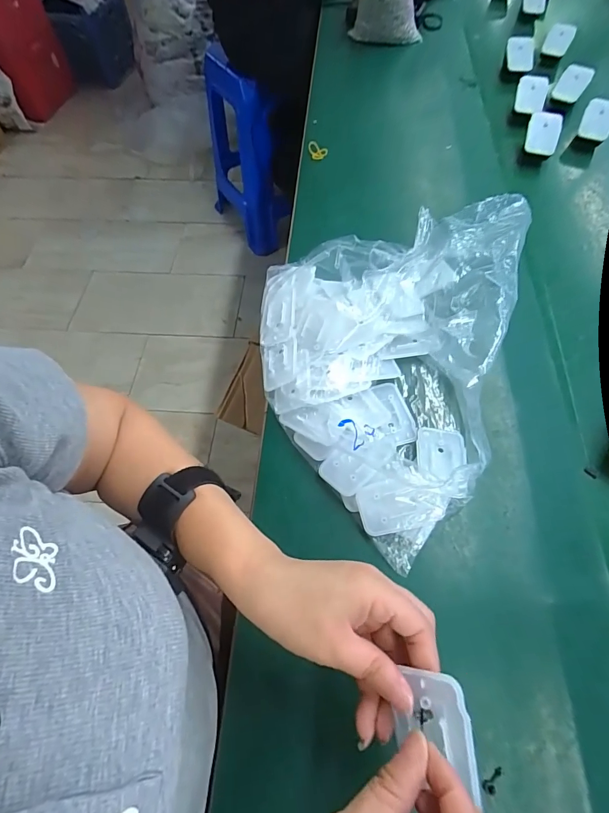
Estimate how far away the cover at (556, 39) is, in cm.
67.9
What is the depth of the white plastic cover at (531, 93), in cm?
59.7
